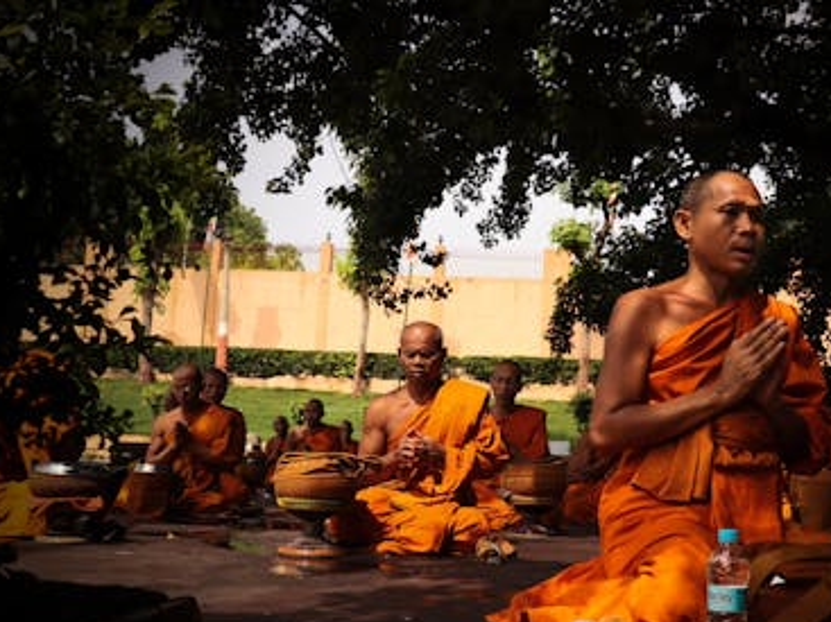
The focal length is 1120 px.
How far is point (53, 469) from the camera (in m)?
7.48
